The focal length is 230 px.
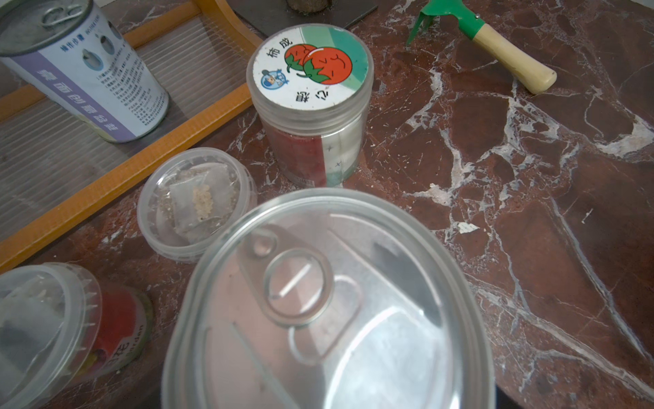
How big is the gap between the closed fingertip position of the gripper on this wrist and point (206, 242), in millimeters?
81

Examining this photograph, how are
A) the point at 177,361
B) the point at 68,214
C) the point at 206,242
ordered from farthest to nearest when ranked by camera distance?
1. the point at 68,214
2. the point at 206,242
3. the point at 177,361

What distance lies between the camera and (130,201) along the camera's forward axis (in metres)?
0.21

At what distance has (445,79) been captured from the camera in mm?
257

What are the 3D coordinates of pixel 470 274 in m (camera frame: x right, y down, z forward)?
(0.113, 0.051, 0.178)

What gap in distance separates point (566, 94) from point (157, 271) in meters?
0.43

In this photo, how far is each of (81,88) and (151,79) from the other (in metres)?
0.06

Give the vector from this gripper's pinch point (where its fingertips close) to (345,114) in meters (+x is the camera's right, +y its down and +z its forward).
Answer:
(0.012, -0.102, 0.046)

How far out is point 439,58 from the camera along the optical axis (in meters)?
0.27

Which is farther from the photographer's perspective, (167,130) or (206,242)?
(167,130)

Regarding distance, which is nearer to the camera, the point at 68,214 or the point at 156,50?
the point at 68,214

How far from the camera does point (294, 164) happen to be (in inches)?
7.11

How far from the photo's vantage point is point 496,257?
7.16 inches

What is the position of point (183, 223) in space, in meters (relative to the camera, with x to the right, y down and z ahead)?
(-0.086, 0.011, 0.139)

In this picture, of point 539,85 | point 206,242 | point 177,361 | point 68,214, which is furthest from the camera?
point 539,85

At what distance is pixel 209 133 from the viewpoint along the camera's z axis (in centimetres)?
24.1

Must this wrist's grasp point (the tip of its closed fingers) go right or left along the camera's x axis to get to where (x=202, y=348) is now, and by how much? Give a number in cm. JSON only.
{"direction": "left", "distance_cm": 4.1}

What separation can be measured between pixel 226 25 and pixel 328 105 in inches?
8.54

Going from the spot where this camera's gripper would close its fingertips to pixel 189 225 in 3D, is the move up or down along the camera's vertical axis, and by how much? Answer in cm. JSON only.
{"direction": "up", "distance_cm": 3.8}

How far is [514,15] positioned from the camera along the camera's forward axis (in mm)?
295

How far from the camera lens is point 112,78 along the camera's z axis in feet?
0.60

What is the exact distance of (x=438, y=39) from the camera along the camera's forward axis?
0.929 feet

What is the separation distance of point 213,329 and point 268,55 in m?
0.15

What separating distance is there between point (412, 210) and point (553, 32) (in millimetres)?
297

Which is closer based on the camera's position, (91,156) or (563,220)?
(563,220)

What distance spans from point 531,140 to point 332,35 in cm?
21.1

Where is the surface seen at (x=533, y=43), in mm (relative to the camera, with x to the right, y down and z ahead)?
(249, -180, 274)
